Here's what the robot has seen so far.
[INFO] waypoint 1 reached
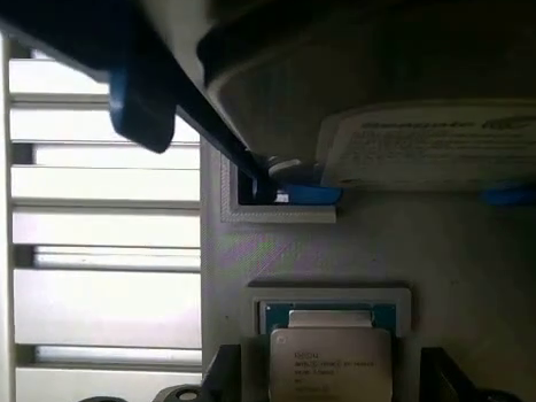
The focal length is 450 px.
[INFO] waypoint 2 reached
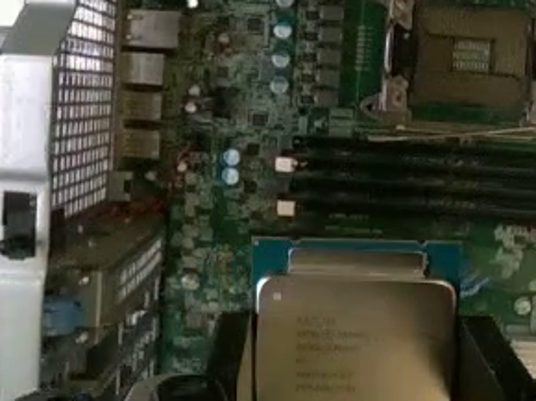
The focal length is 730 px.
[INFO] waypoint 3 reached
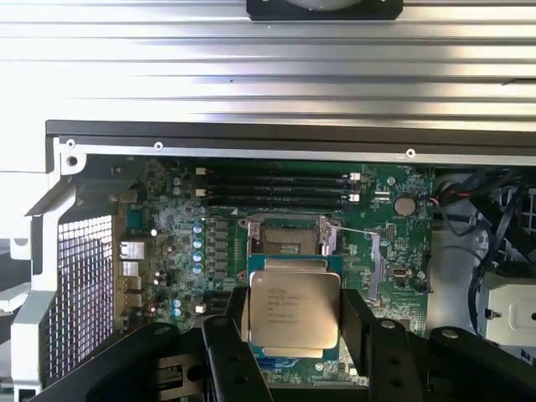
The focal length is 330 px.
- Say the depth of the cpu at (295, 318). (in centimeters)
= 14.4
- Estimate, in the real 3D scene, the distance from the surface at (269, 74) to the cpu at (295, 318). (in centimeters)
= 27.5
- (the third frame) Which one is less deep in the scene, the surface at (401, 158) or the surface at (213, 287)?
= surface at (401, 158)
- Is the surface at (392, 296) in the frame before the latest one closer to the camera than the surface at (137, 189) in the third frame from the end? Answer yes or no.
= yes
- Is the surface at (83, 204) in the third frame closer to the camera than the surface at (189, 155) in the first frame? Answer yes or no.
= no
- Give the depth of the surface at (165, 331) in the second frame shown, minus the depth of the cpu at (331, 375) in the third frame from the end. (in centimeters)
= 22.7
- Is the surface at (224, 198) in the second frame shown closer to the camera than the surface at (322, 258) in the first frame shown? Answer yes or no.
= no
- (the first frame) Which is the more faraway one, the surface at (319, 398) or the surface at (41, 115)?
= surface at (41, 115)
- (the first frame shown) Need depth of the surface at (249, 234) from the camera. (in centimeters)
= 16.5
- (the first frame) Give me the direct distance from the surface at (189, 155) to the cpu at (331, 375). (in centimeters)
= 9.5
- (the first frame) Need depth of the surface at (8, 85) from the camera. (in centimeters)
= 18.1
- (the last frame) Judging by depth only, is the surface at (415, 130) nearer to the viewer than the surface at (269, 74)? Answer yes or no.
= yes
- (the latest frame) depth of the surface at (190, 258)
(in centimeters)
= 34.1
